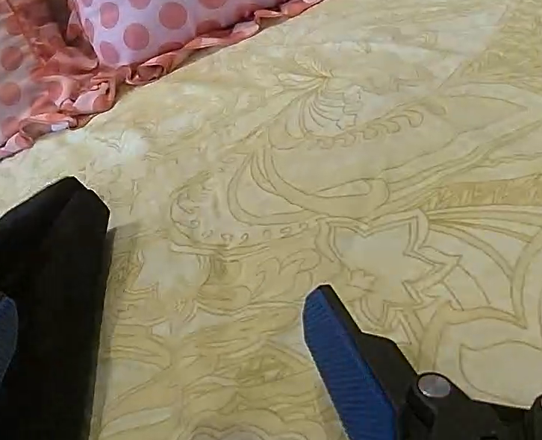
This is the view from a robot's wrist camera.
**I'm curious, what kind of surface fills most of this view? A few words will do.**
A yellow patterned bedspread

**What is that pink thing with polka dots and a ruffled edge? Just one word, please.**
Pillow

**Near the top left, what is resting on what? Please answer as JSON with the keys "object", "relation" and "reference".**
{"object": "pink polka-dot pillow", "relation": "on", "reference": "yellow patterned bedspread"}

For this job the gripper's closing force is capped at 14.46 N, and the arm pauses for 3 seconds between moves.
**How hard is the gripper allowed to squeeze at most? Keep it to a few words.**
14.46 N

**From this vantage point, how far off is the patterned bedspread located at <461, 175>? Answer in a sentence.**
By my estimate, the patterned bedspread located at <461, 175> is 7.1 in from the camera.

